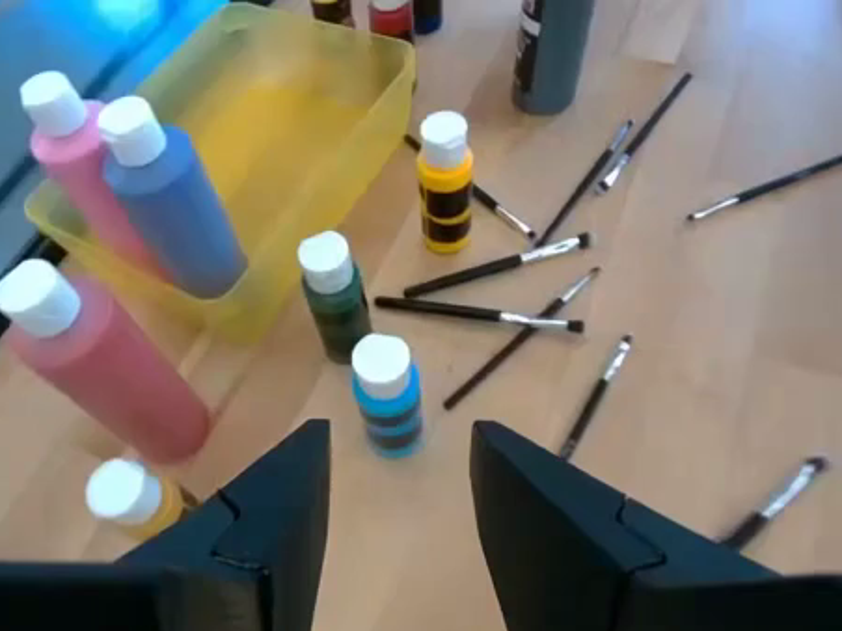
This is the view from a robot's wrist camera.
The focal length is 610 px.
I need to know which is nearer the camera, the yellow-and-black small bottle at [446, 159] or the pink bottle at [73, 335].
The pink bottle.
I need the width of the pink bottle at [73, 335].
4.4 centimetres.
Tell me if the yellow-and-black small bottle at [446, 159] would slide into a 1.8 centimetres opening without touching the sides.
No.
How much distance lies between the pink bottle at [73, 335] and the yellow-and-black small bottle at [446, 159], point to point?
22.4 centimetres.
